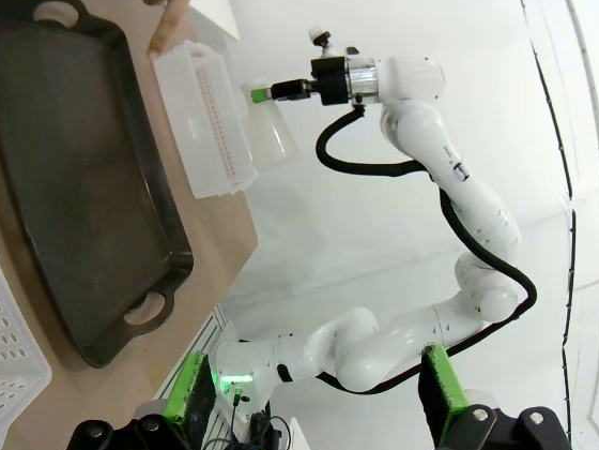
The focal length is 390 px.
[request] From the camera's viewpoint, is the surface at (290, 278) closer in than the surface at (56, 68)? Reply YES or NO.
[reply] NO
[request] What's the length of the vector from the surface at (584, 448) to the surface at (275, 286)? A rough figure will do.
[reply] 2.4 m
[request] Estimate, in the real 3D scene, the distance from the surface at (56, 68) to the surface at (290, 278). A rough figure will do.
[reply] 1.6 m
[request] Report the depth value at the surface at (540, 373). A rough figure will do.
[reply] 1.8 m
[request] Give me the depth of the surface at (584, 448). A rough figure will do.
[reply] 1.8 m
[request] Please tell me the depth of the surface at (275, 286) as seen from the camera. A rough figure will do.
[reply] 1.9 m
